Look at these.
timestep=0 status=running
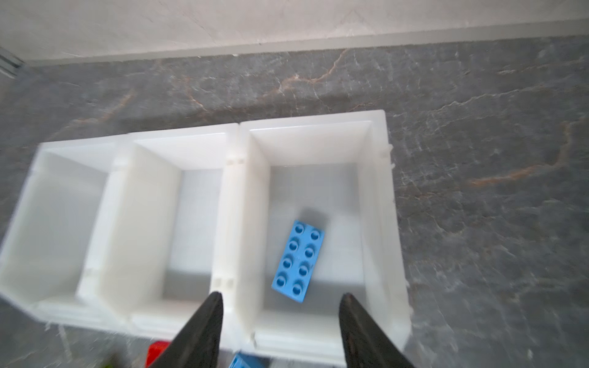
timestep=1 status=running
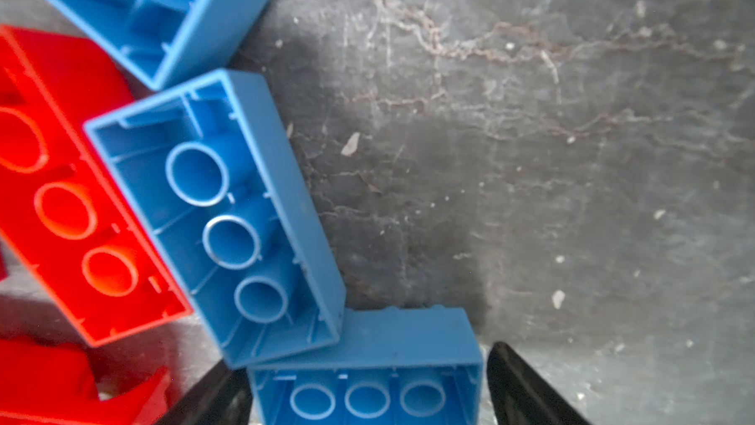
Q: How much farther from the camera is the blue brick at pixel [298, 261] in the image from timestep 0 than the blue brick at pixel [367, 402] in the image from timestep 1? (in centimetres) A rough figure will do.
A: 11cm
